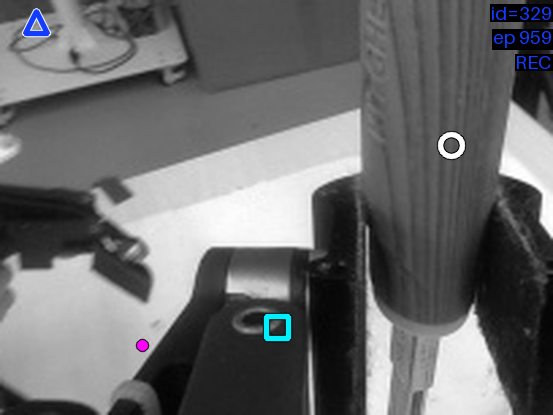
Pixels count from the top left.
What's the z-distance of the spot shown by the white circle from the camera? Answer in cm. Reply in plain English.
I'd say 7.7 cm.
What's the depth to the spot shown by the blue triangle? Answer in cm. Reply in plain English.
Looks like 237.4 cm.
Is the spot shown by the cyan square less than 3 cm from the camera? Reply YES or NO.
NO.
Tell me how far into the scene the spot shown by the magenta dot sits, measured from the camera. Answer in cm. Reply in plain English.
Roughly 46.6 cm.
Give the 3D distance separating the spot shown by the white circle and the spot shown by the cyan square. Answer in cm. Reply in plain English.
About 3.4 cm apart.
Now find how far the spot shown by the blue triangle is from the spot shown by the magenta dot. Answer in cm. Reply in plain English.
Just about 222.0 cm.
